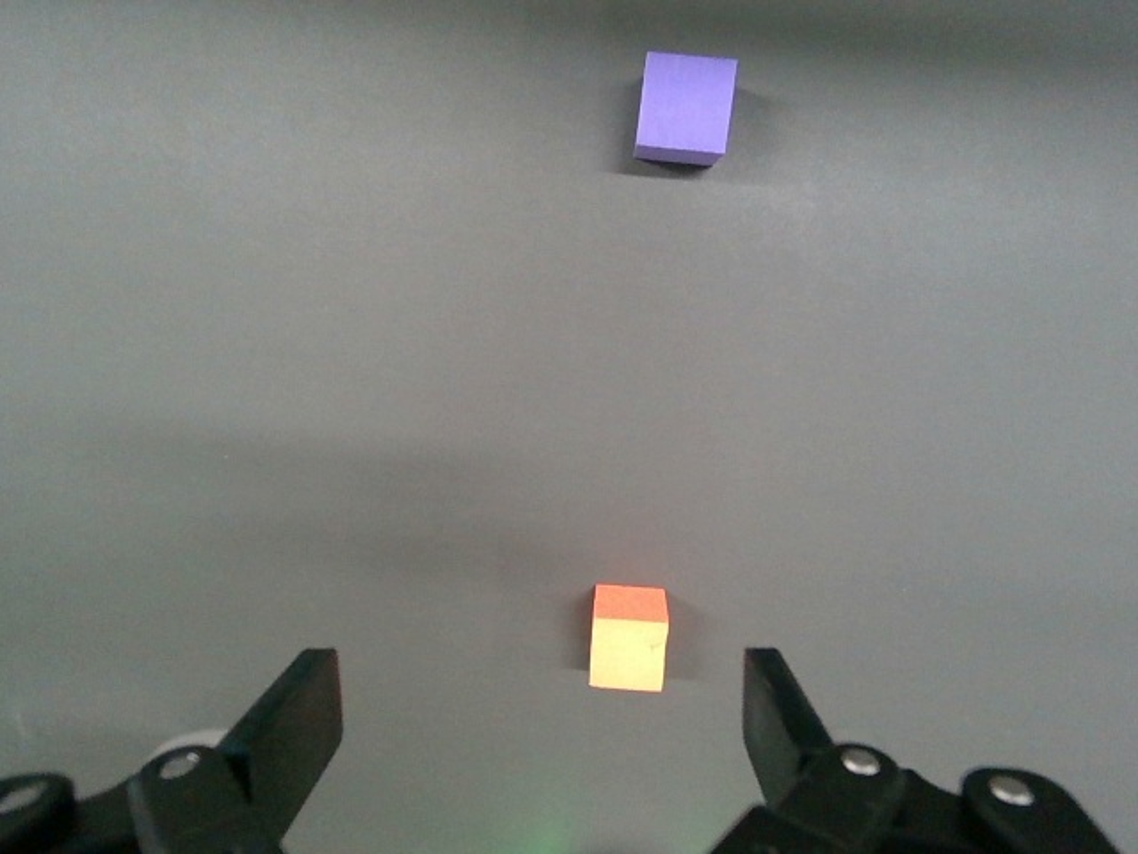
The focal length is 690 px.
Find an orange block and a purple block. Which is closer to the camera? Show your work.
Orange block: pixel (630, 614), depth ≈ 56.0 cm
Purple block: pixel (689, 89), depth ≈ 46.6 cm
Comparison: 46.6 < 56.0
Answer: purple block
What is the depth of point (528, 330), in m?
0.561
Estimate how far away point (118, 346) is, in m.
0.588
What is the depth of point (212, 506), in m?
0.614
